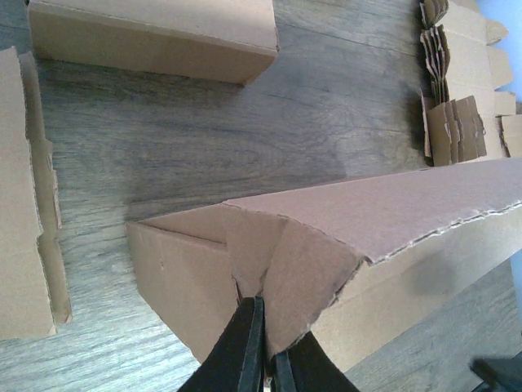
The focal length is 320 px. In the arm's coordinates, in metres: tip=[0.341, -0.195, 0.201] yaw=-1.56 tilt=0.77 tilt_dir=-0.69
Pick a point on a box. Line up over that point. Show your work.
Box: at (35, 302)
Spot straight below the gripper: (220, 298)
Offset right in the picture: about -0.066 m
Offset up in the picture: about -0.012 m
Picture right, in the arm's axes = (cos(yaw), sin(yaw)) = (cos(-1.56), sin(-1.56)) = (0.011, -1.000)
Picture up, in the arm's axes = (-sin(yaw), cos(yaw)) = (1.000, 0.011)
Move = offset right * picture right + offset up * picture up = -0.066 * (0.011, -1.000) + (-0.012) * (1.000, 0.011) = (-0.013, 0.066) m
Target = tip + move = (0.341, -0.195) + (-0.013, 0.066) = (0.328, -0.129) m
Distance to move = sqrt((-0.013)^2 + 0.066^2) = 0.067 m
Lined up before the move (within 0.02 m)? 0.067 >= 0.02, so no
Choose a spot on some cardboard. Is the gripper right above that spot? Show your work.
Cardboard: at (220, 40)
Spot straight below the gripper: (220, 298)
Offset right in the picture: about 0.042 m
Offset up in the picture: about 0.179 m
Picture right, in the arm's axes = (cos(yaw), sin(yaw)) = (cos(-1.56), sin(-1.56)) = (0.011, -1.000)
Picture up, in the arm's axes = (-sin(yaw), cos(yaw)) = (1.000, 0.011)
Move = offset right * picture right + offset up * picture up = 0.042 * (0.011, -1.000) + 0.179 * (1.000, 0.011) = (0.179, -0.040) m
Target = tip + move = (0.341, -0.195) + (0.179, -0.040) = (0.520, -0.235) m
Distance to move = sqrt(0.179^2 + (-0.040)^2) = 0.183 m
Lined up (within 0.02 m)? 0.183 >= 0.02, so no
